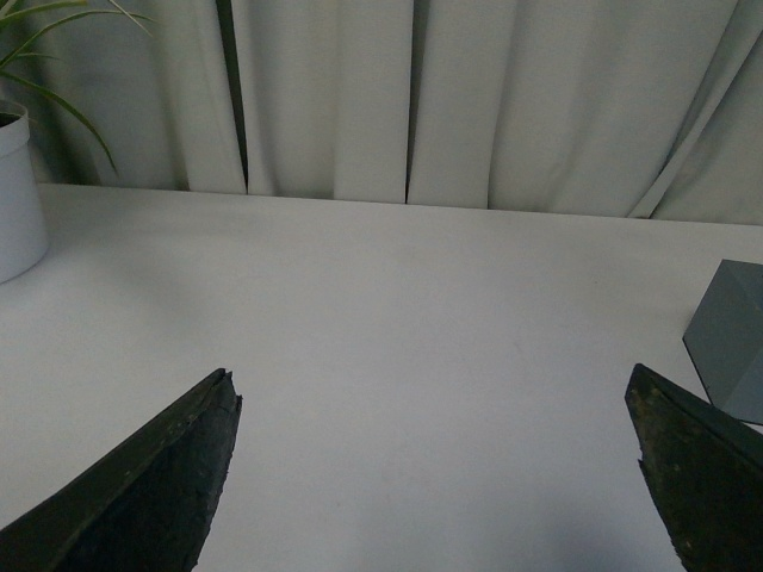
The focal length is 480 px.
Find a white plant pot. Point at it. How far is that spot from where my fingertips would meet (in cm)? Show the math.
Where the fingertips would meet: at (429, 379), depth ≈ 10.2 cm
White plant pot: at (18, 197), depth ≈ 41.1 cm
Ahead = object depth - fingertip depth = 41.1 - 10.2 = 30.9 cm
Right of the fingertips ≈ -32.7 cm
Down from the fingertips ≈ -10.2 cm
Distance = √(ahead² + right² + down²) = √(30.9² + (-32.7)² + (-10.2)²) = 46.1 cm
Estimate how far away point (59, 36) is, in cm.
48.4
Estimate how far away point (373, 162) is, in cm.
57.3
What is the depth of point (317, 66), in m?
0.513
